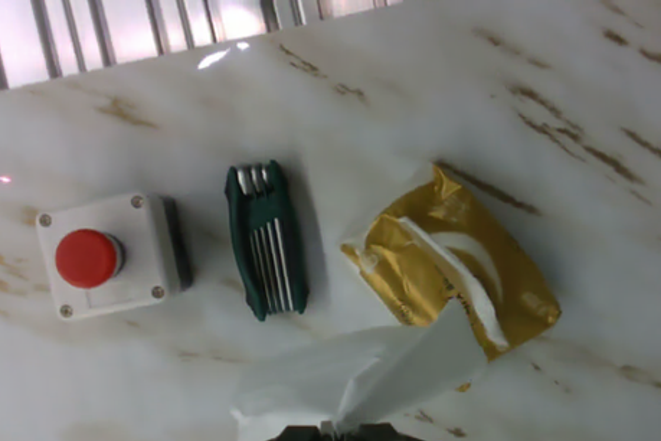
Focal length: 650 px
Which side of the golden packet located at x=434, y=252, left or right as the camera sees it, would you poke so that it slides farther from the red button located at x=88, y=254?
Answer:
left
Would moving the red button located at x=88, y=254 leftward in the camera view bring it horizontally closer to the golden packet located at x=434, y=252?
Answer:
no
